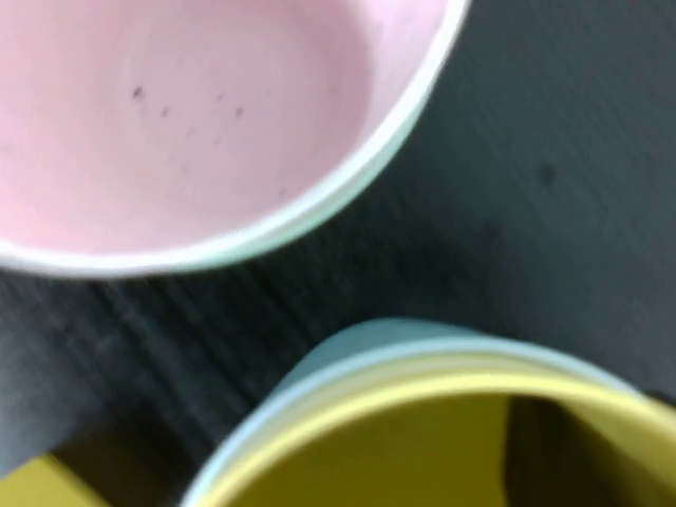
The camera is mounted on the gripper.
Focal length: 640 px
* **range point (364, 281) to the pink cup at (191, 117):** 0.062 metres
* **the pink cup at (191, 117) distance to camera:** 0.167 metres
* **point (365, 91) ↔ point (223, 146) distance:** 0.039 metres
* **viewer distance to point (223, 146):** 0.167 metres
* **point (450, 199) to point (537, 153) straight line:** 0.025 metres
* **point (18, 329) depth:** 0.173 metres
